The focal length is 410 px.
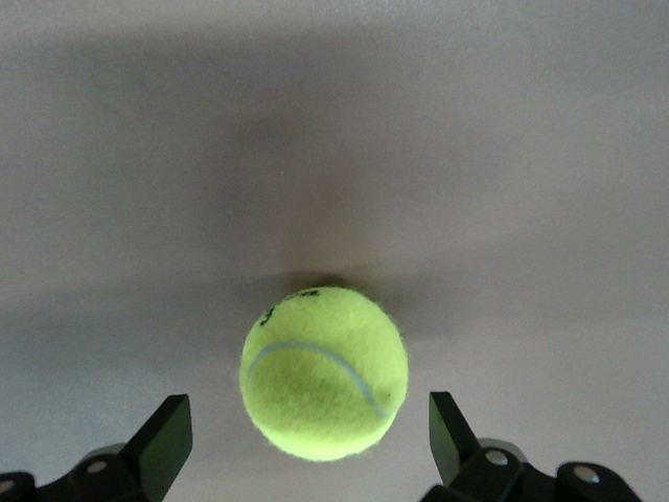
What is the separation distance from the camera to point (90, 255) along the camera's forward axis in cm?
17.6

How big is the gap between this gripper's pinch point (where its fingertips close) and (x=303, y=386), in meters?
0.020

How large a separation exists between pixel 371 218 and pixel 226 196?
0.060 meters

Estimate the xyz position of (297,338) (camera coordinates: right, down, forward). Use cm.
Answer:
(-1.5, 3.3, 15.4)

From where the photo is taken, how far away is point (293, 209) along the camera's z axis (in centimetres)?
16.7

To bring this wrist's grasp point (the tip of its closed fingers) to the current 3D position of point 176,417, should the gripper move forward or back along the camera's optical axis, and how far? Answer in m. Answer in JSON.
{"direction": "back", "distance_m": 0.028}

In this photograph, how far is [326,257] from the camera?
0.180 meters

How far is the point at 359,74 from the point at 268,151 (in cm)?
4.3

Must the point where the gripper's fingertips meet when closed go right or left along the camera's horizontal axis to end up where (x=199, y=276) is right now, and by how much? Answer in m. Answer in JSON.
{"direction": "left", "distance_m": 0.052}

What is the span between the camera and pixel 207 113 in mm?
147

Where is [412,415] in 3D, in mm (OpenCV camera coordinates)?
(44, 95, 234)

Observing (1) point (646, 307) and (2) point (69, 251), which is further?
(1) point (646, 307)

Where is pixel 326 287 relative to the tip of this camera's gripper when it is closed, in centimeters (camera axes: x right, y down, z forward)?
(0.6, -4.4, 1.9)

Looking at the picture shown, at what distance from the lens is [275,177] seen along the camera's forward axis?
0.160 m

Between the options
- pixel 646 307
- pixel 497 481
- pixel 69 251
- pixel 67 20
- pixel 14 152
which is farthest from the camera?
pixel 646 307

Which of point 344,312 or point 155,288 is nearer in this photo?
point 344,312

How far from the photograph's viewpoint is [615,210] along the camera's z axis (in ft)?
0.555

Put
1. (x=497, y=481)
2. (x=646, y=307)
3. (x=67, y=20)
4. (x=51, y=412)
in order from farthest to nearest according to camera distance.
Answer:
1. (x=51, y=412)
2. (x=646, y=307)
3. (x=67, y=20)
4. (x=497, y=481)

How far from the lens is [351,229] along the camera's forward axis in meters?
0.173

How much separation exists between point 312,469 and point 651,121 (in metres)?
0.255

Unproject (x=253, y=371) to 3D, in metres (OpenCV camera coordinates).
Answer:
(-0.032, 0.046, 0.156)

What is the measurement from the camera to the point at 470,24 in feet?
0.438

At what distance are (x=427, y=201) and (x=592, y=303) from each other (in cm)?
10.2

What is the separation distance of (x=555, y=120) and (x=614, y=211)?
5.2 cm

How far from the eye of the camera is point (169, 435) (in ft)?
0.427

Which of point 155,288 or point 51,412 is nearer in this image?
point 155,288
